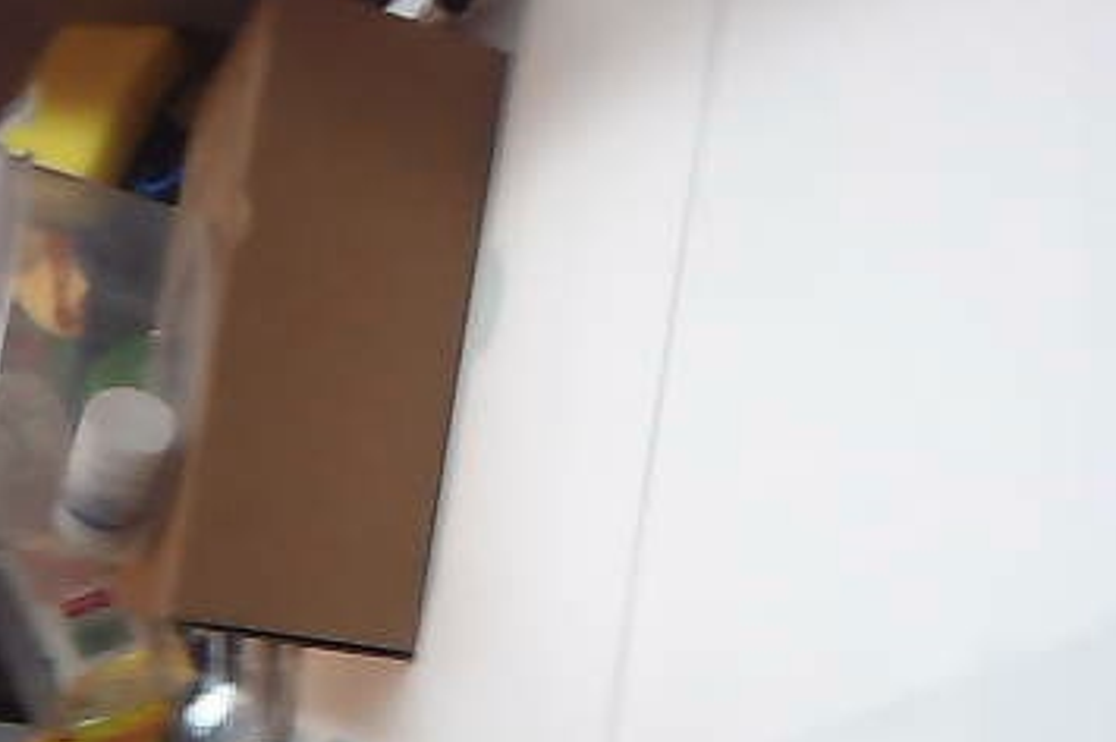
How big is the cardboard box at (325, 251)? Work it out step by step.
Physical span ~ 23.6 cm
Edge pixels: (267, 633), (363, 5)
Span in the image = sqrt((363 - 267)**2 + (633 - 5)**2) = 635 px
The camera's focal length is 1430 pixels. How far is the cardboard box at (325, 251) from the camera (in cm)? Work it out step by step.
Distance from the camera = focal length * physical span / span in the image = 1430 * 23.6 / 635 = 53.1 cm
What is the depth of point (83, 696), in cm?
67.8
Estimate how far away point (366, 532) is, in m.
0.532
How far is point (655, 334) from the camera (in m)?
0.401
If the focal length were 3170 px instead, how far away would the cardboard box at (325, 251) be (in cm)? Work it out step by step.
Distance from the camera = focal length * physical span / span in the image = 3170 * 23.6 / 635 = 117.8 cm
